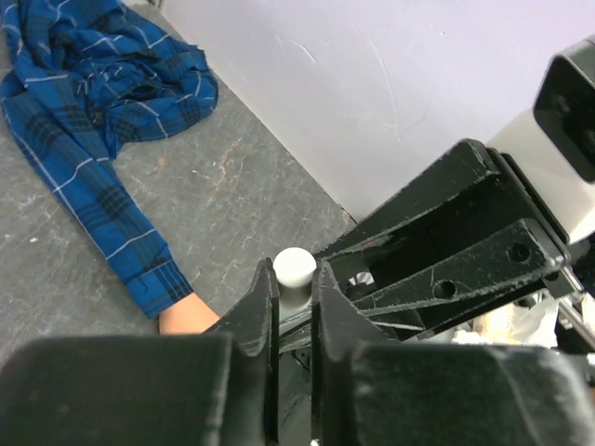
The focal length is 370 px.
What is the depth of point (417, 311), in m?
0.189
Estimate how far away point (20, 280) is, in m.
0.436
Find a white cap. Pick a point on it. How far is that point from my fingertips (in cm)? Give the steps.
Where the fingertips would meet: pixel (298, 270), depth ≈ 14.9 cm
White cap: pixel (294, 265), depth ≈ 13.1 cm
Ahead = object depth - fingertip depth = 13.1 - 14.9 = -1.8 cm
Right of the fingertips ≈ -0.1 cm
Down from the fingertips ≈ -0.4 cm
Straight-line distance = √(ahead² + right² + down²) = √((-1.8)² + (-0.1)² + (-0.4)²) = 1.8 cm
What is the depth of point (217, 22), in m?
0.795
